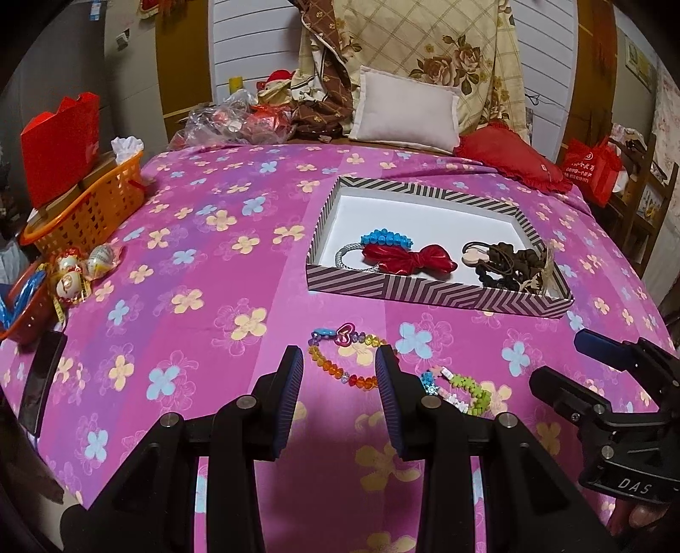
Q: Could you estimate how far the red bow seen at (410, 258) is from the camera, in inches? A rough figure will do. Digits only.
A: 11
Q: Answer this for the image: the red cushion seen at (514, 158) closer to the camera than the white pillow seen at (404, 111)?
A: yes
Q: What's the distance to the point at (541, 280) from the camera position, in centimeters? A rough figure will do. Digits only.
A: 25
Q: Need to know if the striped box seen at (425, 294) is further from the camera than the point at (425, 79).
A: no
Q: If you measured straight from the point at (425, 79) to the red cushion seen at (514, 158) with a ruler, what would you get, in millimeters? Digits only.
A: 521
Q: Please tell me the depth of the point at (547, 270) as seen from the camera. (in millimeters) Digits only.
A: 263
